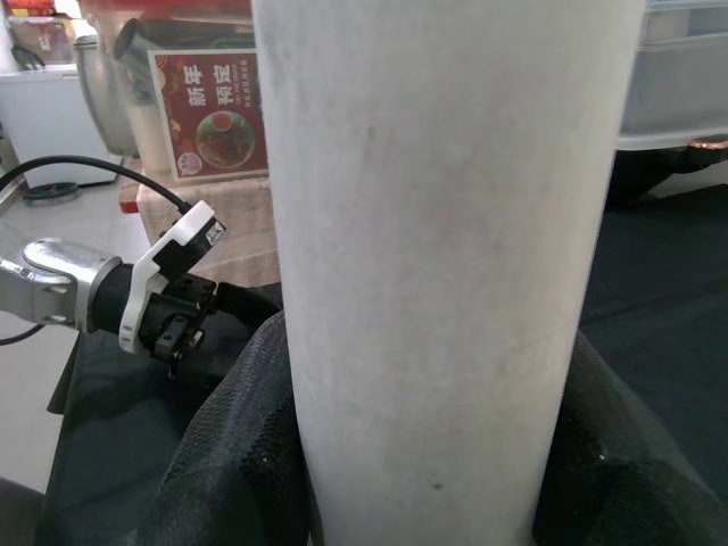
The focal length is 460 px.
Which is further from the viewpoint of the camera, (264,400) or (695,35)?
(695,35)

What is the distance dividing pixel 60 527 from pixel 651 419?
265 mm

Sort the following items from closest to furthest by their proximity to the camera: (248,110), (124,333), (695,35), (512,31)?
(512,31) < (124,333) < (695,35) < (248,110)

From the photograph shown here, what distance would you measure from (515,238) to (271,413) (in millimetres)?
38

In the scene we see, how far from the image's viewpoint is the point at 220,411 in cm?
6.2

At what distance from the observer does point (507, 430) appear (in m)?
0.055

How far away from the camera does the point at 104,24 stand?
55.6cm

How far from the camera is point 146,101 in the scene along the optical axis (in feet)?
1.987

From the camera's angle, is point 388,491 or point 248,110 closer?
point 388,491

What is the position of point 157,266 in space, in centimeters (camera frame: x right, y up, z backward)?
(-12.7, 0.0, -28.2)

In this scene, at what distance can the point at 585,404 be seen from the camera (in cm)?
6.2

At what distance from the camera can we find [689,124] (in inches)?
19.36

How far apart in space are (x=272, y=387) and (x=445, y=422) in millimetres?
25

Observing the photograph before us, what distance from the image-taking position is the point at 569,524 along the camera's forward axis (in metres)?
0.061

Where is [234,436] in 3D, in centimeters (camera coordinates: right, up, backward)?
(-1.7, -2.2, -5.8)

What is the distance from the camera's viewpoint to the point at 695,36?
446 millimetres

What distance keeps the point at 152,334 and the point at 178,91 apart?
403 millimetres
